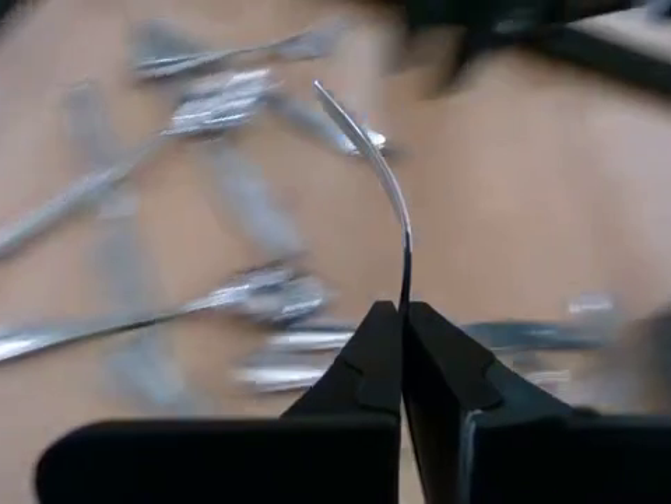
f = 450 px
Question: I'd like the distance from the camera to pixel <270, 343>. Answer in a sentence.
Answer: That's 25.6 cm.

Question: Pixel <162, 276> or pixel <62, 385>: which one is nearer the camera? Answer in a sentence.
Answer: That's pixel <62, 385>.

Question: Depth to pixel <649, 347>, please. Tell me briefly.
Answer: 29.9 cm, roughly.

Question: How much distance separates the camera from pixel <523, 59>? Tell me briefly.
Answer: 49.9 cm or so.

